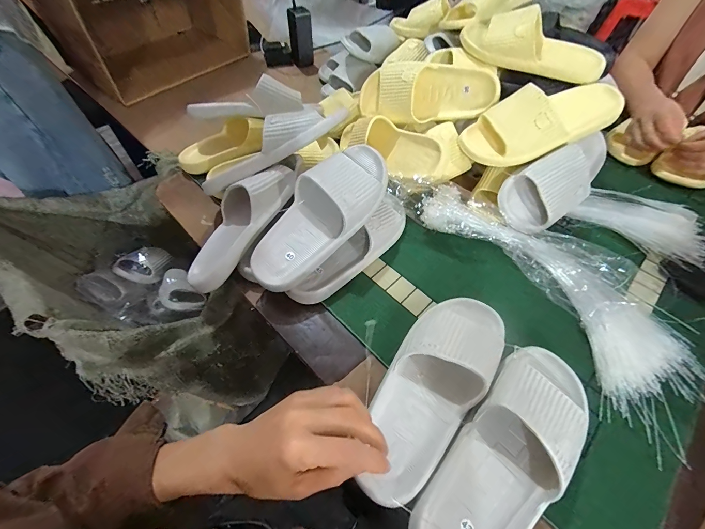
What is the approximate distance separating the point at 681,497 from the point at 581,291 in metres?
0.242

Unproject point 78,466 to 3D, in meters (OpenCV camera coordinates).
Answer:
(-0.245, 0.181, 0.279)

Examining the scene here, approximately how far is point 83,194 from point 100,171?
6.8 cm

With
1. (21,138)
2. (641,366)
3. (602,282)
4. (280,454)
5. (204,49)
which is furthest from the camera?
(204,49)

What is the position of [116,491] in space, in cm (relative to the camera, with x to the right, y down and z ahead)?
(-20.1, 19.2, 26.5)

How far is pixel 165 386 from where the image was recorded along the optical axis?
621 mm

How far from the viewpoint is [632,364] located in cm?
39.3

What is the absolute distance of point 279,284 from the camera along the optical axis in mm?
427

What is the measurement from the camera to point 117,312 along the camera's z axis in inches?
26.44

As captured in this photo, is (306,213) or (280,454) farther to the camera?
(306,213)

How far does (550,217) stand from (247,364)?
0.691m

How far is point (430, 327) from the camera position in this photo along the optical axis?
0.396 metres

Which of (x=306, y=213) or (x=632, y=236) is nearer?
(x=306, y=213)

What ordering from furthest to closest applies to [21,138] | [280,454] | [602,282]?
1. [21,138]
2. [602,282]
3. [280,454]

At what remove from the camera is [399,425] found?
14.02 inches

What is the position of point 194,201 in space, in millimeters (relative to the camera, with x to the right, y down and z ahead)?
(-302, -120, 598)

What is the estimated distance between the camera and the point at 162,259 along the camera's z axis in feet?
2.738

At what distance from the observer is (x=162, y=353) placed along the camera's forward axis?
55.0 centimetres

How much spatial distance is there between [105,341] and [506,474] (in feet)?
1.852

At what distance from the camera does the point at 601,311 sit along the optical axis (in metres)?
0.427

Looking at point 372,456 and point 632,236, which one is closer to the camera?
point 372,456

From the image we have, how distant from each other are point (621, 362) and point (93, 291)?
3.240 feet

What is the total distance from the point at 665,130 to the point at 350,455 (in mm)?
833
